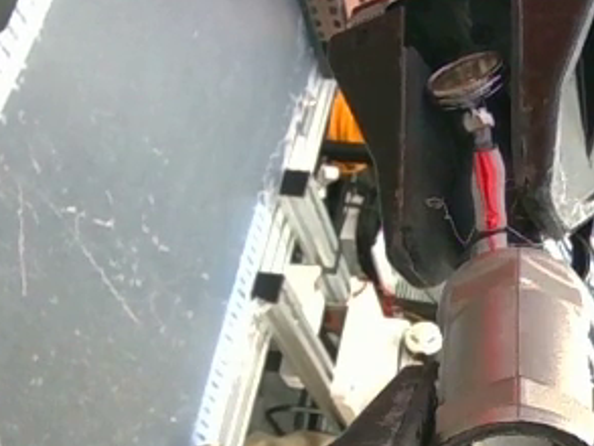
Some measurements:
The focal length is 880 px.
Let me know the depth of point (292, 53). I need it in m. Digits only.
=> 0.897
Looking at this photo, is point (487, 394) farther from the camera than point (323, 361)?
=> nope
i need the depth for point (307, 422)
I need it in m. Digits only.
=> 1.075
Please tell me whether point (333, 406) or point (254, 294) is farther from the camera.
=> point (333, 406)
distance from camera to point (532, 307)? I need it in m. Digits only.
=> 0.128
